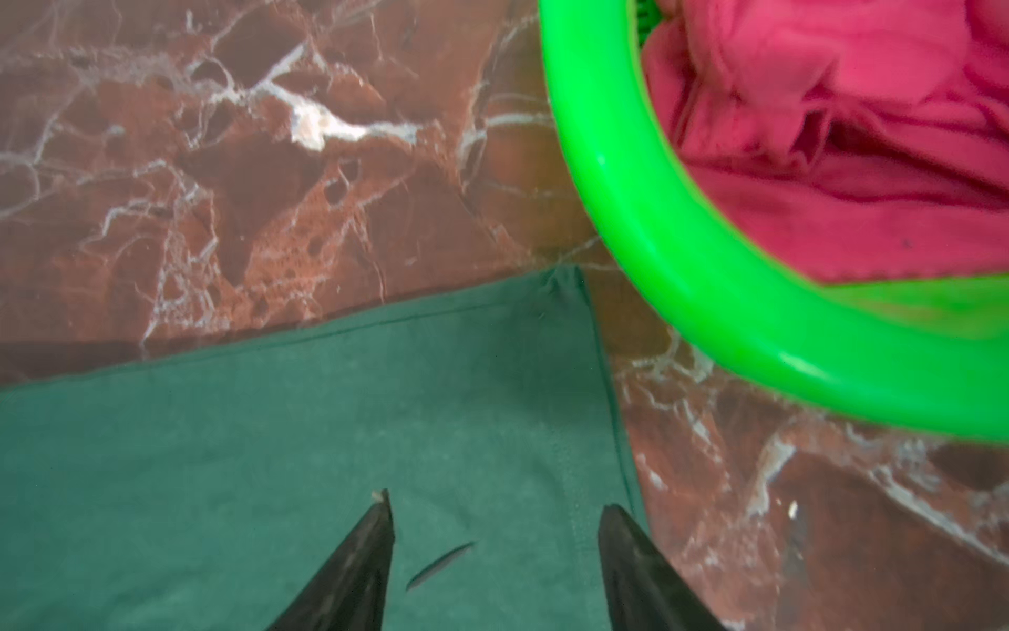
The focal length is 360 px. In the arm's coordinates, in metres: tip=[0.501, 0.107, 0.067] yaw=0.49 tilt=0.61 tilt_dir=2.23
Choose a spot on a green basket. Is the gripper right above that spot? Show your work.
Green basket: at (682, 262)
Going straight down, the gripper lands at: (503, 466)
Gap right in the picture ~ 0.036 m
Gap up in the picture ~ 0.052 m
Picture right, in the arm's axes = (cos(yaw), sin(yaw)) = (cos(0.49), sin(0.49)) = (0.882, 0.471)
Picture up, in the arm's axes = (-sin(yaw), cos(yaw)) = (-0.471, 0.882)
Move = gap right * picture right + gap up * picture up = 0.036 * (0.882, 0.471) + 0.052 * (-0.471, 0.882) = (0.007, 0.063) m
New position = tip + move = (0.501, 0.107) + (0.007, 0.063) = (0.508, 0.170) m
Length of the move = sqrt(0.007**2 + 0.063**2) = 0.063 m
Lined up (within 0.02 m)? 0.063 >= 0.02, so no
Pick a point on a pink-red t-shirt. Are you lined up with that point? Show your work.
Pink-red t-shirt: at (846, 163)
Going straight down, the gripper lands at: (503, 466)
Gap right in the picture ~ 0.122 m
Gap up in the picture ~ 0.101 m
Picture right, in the arm's axes = (cos(yaw), sin(yaw)) = (cos(0.49), sin(0.49)) = (0.882, 0.471)
Picture up, in the arm's axes = (-sin(yaw), cos(yaw)) = (-0.471, 0.882)
Move = gap right * picture right + gap up * picture up = 0.122 * (0.882, 0.471) + 0.101 * (-0.471, 0.882) = (0.060, 0.147) m
New position = tip + move = (0.501, 0.107) + (0.060, 0.147) = (0.561, 0.254) m
Length of the move = sqrt(0.060**2 + 0.147**2) = 0.159 m
Lined up (within 0.02 m)? 0.159 >= 0.02, so no
